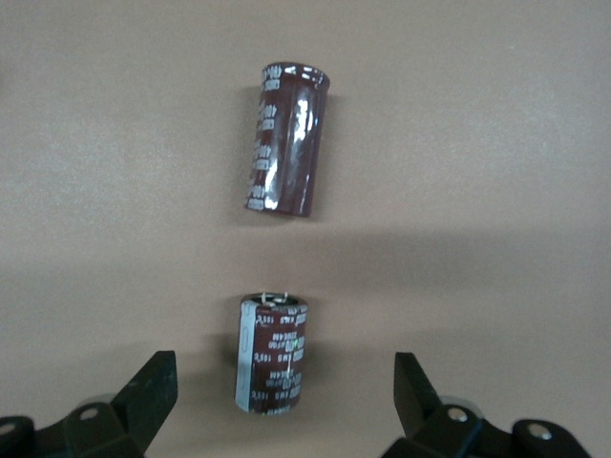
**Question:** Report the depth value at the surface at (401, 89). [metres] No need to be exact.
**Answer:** 0.18

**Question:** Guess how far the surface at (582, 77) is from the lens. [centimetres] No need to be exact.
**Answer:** 19

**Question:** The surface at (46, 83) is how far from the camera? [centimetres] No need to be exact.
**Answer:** 17

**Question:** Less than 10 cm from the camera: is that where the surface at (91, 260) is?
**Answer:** no

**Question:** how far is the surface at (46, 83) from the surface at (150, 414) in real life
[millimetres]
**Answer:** 150

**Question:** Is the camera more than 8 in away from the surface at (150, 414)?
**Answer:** no

